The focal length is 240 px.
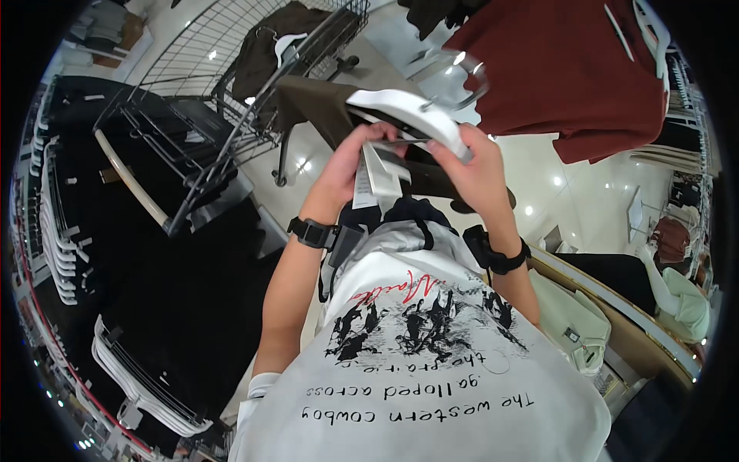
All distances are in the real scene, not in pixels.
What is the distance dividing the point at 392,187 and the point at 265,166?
1171 millimetres

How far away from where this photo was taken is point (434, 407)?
0.15 m

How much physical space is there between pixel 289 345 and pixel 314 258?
135 mm

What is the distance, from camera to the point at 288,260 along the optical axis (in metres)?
0.32

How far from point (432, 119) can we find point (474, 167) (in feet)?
0.26

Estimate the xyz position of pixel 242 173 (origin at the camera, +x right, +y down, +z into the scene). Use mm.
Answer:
(-750, -350, 1226)

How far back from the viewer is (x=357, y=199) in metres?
0.34

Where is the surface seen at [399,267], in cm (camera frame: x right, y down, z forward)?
(4.3, 4.9, 32.7)

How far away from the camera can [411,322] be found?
0.815 feet

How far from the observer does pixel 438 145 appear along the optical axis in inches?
9.70

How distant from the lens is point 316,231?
316 millimetres

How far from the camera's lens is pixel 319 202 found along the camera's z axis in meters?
0.31

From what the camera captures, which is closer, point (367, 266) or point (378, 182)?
point (378, 182)

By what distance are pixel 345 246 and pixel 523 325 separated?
264 millimetres

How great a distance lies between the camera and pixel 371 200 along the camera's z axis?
35.6 centimetres

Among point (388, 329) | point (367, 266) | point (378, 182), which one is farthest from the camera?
point (367, 266)

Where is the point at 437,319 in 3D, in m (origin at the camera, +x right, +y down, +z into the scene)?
(0.076, 0.096, 0.241)

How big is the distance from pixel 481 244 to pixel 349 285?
0.667 feet

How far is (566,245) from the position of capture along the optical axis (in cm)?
160.9

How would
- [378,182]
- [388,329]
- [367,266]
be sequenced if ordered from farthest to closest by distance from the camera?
[367,266] > [378,182] > [388,329]

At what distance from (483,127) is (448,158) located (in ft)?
2.34
